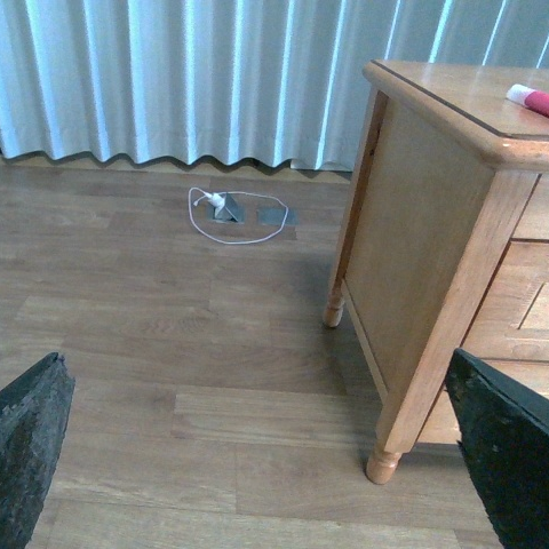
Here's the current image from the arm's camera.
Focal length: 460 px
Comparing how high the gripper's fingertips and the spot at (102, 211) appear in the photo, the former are lower.
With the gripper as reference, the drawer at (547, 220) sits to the right.
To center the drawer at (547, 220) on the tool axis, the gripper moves 29.8 centimeters to the right and 9.0 centimeters down.
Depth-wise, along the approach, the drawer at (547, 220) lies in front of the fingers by 30.3 centimeters.
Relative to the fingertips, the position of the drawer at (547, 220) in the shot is higher.
